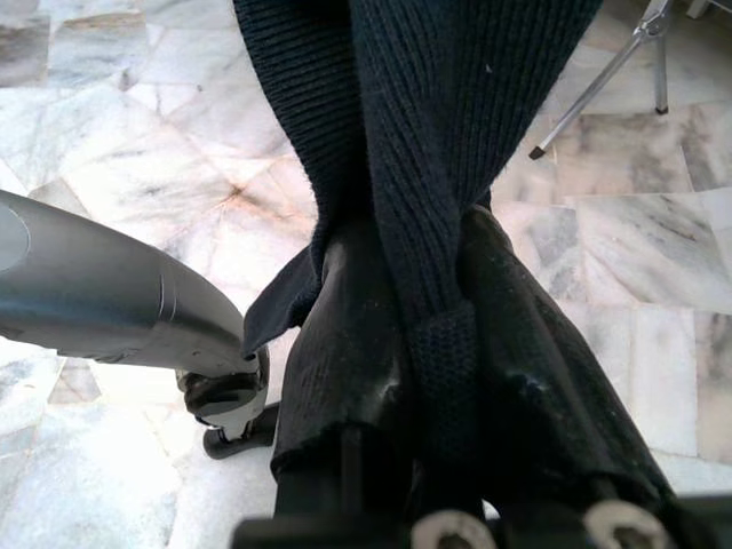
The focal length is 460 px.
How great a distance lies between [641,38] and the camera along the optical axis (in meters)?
0.966

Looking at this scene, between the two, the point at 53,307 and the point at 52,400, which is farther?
the point at 52,400

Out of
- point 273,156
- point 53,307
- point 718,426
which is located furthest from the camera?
point 273,156

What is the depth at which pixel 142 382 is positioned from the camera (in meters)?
0.846

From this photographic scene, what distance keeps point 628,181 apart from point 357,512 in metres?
1.201

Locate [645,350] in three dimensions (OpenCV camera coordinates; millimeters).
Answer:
(516, 149, 849)

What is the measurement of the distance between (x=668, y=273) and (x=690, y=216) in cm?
17.5

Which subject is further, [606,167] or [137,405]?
[606,167]

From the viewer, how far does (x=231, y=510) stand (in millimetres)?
718

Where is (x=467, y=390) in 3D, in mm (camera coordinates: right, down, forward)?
(14, 16, 63)

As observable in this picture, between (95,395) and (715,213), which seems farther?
(715,213)

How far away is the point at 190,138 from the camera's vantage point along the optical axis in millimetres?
1217

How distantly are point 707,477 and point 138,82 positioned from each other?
5.355 ft

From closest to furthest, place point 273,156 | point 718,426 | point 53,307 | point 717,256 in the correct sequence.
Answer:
point 53,307
point 718,426
point 717,256
point 273,156

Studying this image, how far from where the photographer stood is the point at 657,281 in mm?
922

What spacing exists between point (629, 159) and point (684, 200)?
0.513 ft

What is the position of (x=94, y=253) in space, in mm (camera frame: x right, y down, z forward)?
(-168, -10, 281)

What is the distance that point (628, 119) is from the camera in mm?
1182

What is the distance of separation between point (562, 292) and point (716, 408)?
1.035 ft

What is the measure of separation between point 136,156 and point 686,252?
131.3 centimetres

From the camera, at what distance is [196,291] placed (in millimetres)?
354

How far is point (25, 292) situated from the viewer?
250mm

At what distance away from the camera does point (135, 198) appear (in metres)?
1.105
